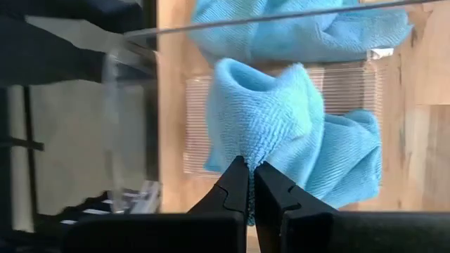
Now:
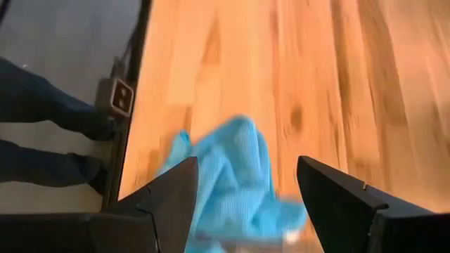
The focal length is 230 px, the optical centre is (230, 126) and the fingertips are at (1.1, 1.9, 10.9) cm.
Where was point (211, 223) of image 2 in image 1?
[273, 34]
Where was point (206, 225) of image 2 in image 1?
[266, 41]
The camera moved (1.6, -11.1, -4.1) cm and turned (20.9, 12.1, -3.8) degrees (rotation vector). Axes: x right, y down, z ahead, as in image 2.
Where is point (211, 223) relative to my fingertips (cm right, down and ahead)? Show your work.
In image 1: (273, 34)
Lens distortion: small
Without the rotation = (273, 34) rotated by (-20.9, -12.1, 3.8) degrees = (225, 125)
Parallax in y = 125 - 223 = -98 px
Pixels from centre = 125 - 126 = -1 px
Depth = (focal length * move down - pixels from centre * move ahead) / parallax = (230 * (-11.1) - (-1) * (-4.1)) / (-98) = (-2553 - 4.1) / (-98) = -2557.1 / (-98) = 26.1 cm
Right of the camera = (x - centre x) * depth / focal length = (211 - 230) * 26.1 / 230 = -2.2 cm
Down from the camera = (y - centre y) * depth / focal length = (223 - 126) * 26.1 / 230 = 11.0 cm
From the fingertips = (right, down, depth) - fingertips = (-2.2, 11.0, 26.1) - (1.1, 1.9, 10.9) = (-3.3, 9.1, 15.2) cm
Would the fingertips close on that exact spot? no
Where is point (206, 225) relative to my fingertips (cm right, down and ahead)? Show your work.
In image 1: (266, 41)
Lens distortion: small
Without the rotation = (266, 41) rotated by (-20.9, -12.1, 3.8) degrees = (218, 130)
Parallax in y = 130 - 225 = -95 px
Pixels from centre = 130 - 126 = 4 px
Depth = (focal length * move down - pixels from centre * move ahead) / parallax = (230 * (-11.1) - 4 * (-4.1)) / (-95) = (-2553 - (-16.4)) / (-95) = -2536.6 / (-95) = 26.7 cm
Right of the camera ~ -2.8 cm
Down from the camera ~ 11.6 cm
From the fingertips = (right, down, depth) - fingertips = (-2.8, 11.6, 26.7) - (1.1, 1.9, 10.9) = (-3.9, 9.7, 15.8) cm
Would the fingertips close on that exact spot? no
